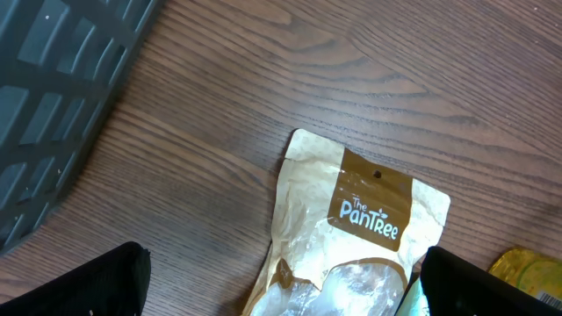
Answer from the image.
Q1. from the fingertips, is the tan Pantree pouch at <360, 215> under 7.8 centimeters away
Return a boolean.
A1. False

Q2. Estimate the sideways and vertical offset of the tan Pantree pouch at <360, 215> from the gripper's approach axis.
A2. Right 6.0 centimeters; down 6.0 centimeters

